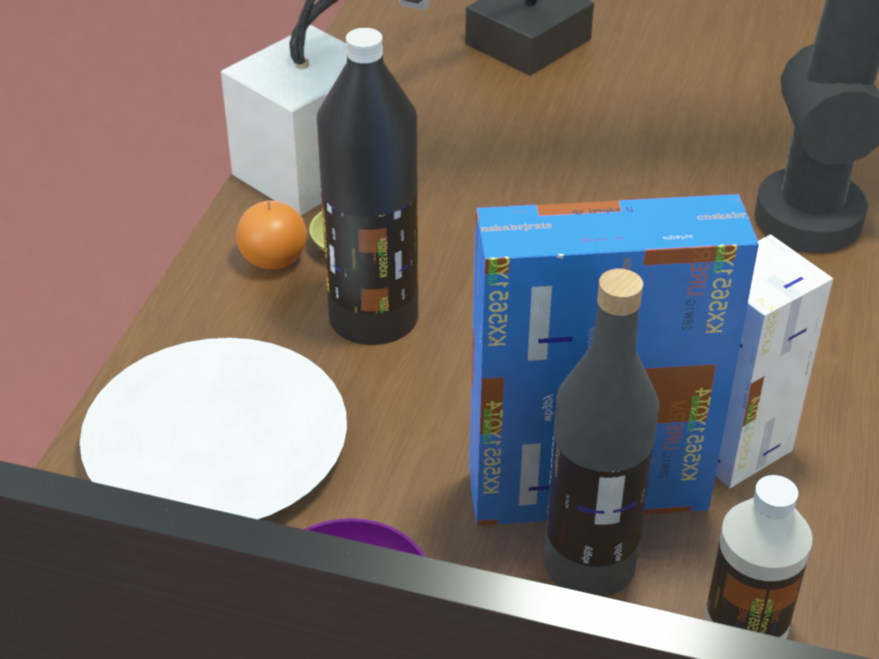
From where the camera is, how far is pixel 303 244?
1.486 m

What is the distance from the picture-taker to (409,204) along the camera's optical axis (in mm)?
1333

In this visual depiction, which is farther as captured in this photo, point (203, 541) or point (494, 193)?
point (494, 193)

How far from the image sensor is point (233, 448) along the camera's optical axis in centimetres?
131.3

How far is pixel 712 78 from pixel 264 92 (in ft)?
1.888

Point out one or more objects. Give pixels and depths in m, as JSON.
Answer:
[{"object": "bottle", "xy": [369, 197], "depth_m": 1.303}]

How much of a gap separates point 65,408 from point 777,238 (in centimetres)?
115.9

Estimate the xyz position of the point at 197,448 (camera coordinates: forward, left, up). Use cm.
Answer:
(131.3, 21.4, -10.5)

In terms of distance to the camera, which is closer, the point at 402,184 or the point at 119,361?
the point at 402,184

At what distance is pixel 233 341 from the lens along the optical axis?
4.569ft

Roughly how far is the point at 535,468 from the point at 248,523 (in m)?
0.563

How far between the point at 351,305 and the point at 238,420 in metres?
0.153

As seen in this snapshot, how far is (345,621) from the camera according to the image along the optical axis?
2.209ft

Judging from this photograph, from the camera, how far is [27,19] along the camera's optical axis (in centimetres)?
306.1

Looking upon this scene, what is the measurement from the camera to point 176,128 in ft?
9.083

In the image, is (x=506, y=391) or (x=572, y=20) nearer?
(x=506, y=391)

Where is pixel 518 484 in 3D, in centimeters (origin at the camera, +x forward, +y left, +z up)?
(122.2, -6.5, -12.8)

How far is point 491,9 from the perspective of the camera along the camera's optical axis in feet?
5.859
